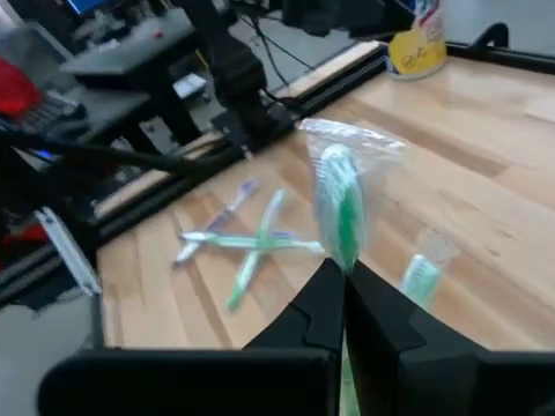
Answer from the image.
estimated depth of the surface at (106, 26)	1371 millimeters
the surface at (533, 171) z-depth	412 millimeters
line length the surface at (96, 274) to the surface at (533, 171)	635 millimeters
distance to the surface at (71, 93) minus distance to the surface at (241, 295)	867 millimeters
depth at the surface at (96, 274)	617 millimeters
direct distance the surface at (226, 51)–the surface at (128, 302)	405 millimeters
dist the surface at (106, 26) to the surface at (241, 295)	1305 millimeters
